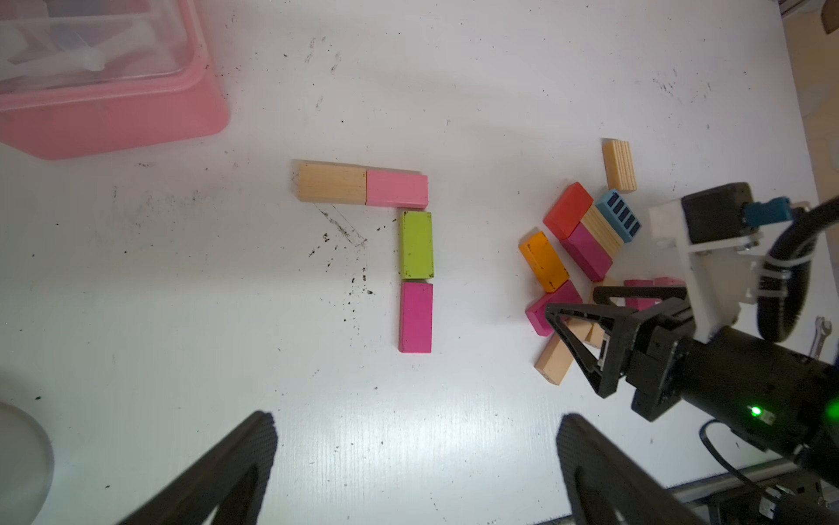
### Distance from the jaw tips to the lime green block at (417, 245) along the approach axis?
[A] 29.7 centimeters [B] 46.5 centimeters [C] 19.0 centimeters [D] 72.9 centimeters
C

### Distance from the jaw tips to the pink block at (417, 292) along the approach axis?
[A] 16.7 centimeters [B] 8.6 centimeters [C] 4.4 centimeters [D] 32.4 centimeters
A

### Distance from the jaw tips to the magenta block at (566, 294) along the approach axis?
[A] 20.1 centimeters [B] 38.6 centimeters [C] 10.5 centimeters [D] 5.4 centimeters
A

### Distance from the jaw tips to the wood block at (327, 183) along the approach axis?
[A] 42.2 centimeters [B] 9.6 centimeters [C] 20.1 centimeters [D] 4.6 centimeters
C

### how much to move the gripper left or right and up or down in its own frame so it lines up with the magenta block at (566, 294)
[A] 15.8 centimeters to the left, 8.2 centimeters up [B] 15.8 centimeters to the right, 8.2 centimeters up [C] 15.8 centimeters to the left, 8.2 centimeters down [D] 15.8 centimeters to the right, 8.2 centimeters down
D

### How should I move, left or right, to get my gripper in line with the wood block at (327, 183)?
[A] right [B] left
B

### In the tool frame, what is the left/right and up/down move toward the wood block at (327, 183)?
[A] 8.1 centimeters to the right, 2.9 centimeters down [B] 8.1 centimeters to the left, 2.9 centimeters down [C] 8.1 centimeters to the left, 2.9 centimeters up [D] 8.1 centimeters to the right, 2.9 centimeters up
C

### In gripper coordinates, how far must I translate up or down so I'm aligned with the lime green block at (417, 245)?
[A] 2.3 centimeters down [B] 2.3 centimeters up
A

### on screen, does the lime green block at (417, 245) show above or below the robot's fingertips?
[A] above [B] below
A

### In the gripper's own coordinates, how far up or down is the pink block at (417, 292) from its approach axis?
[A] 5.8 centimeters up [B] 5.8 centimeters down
B

